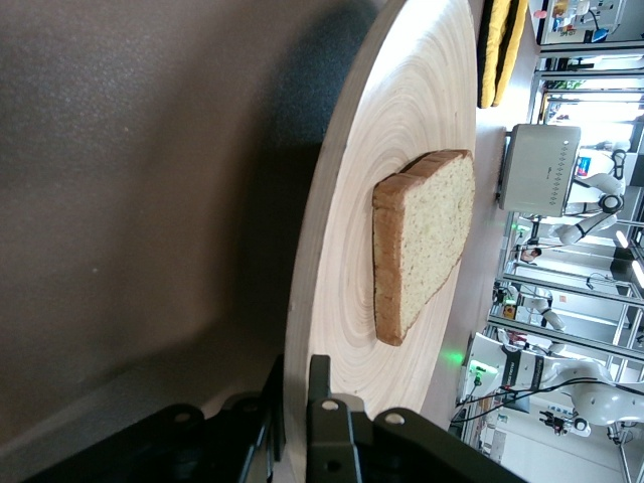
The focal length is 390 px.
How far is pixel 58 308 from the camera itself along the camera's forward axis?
98 millimetres

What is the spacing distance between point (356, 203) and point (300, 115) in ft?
0.178

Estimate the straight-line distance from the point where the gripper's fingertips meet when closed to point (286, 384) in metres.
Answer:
0.038

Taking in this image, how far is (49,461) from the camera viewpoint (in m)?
0.104

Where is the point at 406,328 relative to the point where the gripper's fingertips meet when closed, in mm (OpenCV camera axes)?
(66, -6, 103)

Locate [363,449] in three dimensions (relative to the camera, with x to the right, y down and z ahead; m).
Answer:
(0.011, 0.057, 0.108)

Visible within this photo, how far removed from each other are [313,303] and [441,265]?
8.16 inches

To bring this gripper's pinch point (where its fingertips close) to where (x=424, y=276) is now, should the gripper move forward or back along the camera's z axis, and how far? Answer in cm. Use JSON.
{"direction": "forward", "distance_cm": 11.3}

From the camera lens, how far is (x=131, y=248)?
0.113 meters

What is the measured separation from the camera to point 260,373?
0.605ft

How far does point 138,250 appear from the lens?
11.5 centimetres

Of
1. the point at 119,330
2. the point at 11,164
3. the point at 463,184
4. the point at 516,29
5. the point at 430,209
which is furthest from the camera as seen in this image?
the point at 516,29

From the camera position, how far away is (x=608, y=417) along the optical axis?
1.048m

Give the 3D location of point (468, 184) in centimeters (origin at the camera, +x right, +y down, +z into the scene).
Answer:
(11.8, -5.0, 32.1)

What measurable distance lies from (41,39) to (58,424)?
3.74 inches

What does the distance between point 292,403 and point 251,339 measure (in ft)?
0.162

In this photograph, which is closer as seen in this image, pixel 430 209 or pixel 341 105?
pixel 341 105

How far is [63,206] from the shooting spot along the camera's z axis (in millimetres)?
94

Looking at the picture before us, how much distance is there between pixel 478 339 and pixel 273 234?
1.222 metres

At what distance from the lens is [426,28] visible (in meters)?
0.200

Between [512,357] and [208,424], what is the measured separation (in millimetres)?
1257

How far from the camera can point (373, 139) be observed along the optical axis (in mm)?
202

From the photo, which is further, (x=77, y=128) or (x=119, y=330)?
(x=119, y=330)

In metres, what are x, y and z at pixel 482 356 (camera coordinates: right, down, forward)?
(0.488, 0.344, 1.205)

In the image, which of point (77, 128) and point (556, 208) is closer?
point (77, 128)

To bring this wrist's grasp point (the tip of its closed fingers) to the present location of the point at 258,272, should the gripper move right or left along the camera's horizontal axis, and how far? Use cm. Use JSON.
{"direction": "left", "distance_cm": 1.9}

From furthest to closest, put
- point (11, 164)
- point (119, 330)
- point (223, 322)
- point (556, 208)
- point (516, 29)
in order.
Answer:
point (556, 208) > point (516, 29) > point (223, 322) > point (119, 330) > point (11, 164)
